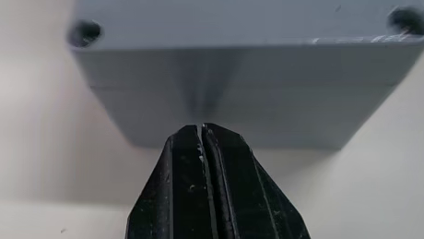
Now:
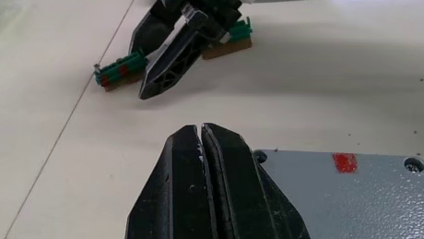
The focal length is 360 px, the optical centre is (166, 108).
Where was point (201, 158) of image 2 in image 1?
on the gripper
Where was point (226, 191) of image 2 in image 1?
on the gripper
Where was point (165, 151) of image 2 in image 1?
on the gripper
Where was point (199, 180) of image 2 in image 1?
on the gripper
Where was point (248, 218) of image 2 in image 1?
on the gripper
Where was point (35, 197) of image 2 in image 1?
out of view
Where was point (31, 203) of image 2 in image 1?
out of view
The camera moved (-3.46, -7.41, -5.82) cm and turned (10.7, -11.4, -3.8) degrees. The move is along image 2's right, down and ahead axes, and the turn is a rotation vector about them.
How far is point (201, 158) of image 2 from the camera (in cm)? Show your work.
Match in image 1: it moves with the camera, so can't triangulate
Depth ≈ 7.5 cm
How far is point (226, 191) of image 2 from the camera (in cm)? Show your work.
Match in image 1: it moves with the camera, so can't triangulate
Depth ≈ 6.6 cm
